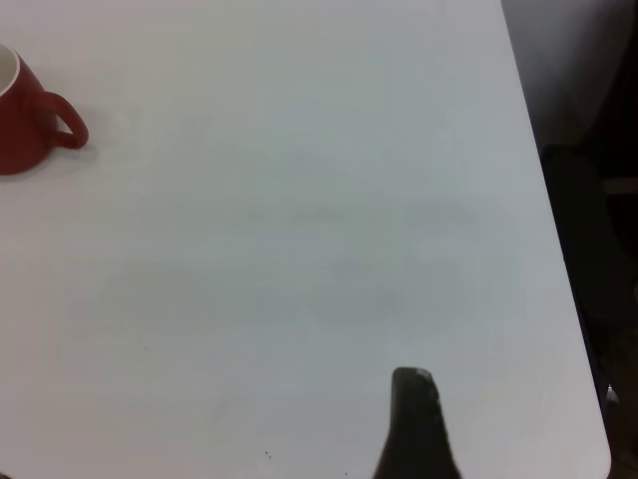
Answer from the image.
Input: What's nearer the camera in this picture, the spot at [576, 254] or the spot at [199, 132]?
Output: The spot at [199, 132].
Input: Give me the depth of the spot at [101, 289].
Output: 0.495 meters.
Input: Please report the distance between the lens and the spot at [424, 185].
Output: 0.552 meters.
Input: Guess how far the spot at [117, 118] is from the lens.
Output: 0.579 meters.
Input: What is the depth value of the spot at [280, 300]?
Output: 0.494 meters.
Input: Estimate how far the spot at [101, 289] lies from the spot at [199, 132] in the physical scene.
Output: 0.176 meters.
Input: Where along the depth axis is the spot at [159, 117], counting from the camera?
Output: 0.581 meters.
